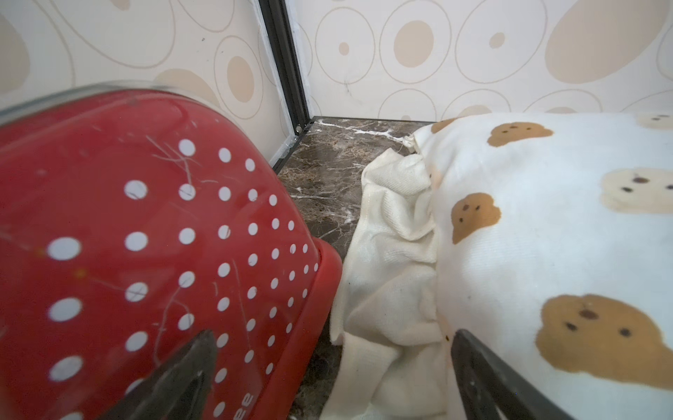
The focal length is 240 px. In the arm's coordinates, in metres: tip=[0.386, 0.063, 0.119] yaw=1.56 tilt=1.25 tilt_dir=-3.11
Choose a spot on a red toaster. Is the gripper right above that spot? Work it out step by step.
Red toaster: at (145, 253)
Where the gripper would land: (350, 382)
Error right in the image ~ -0.064 m
Error up in the image ~ 0.018 m
Image right, in the arm's axes = (cos(yaw), sin(yaw)) = (cos(1.56), sin(1.56)) = (0.011, 1.000)
Image up, in the arm's axes = (-sin(yaw), cos(yaw)) = (-1.000, 0.011)
Move = error right * image right + error up * image up = -0.064 * (0.011, 1.000) + 0.018 * (-1.000, 0.011) = (-0.019, -0.064) m
Goal = tip + move = (0.386, 0.063) + (-0.019, -0.064) = (0.367, -0.001) m
Length of the move = sqrt((-0.019)**2 + (-0.064)**2) = 0.067 m
Lined up (within 0.02 m)? 0.067 >= 0.02, so no
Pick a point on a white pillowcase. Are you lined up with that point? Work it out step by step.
White pillowcase: at (546, 236)
Where the gripper would land: (350, 382)
Error right in the image ~ 0.112 m
Error up in the image ~ 0.047 m
Image right, in the arm's axes = (cos(yaw), sin(yaw)) = (cos(1.56), sin(1.56)) = (0.011, 1.000)
Image up, in the arm's axes = (-sin(yaw), cos(yaw)) = (-1.000, 0.011)
Move = error right * image right + error up * image up = 0.112 * (0.011, 1.000) + 0.047 * (-1.000, 0.011) = (-0.046, 0.113) m
Goal = tip + move = (0.386, 0.063) + (-0.046, 0.113) = (0.340, 0.176) m
Length of the move = sqrt((-0.046)**2 + 0.113**2) = 0.122 m
Lined up (within 0.02 m)? 0.122 >= 0.02, so no
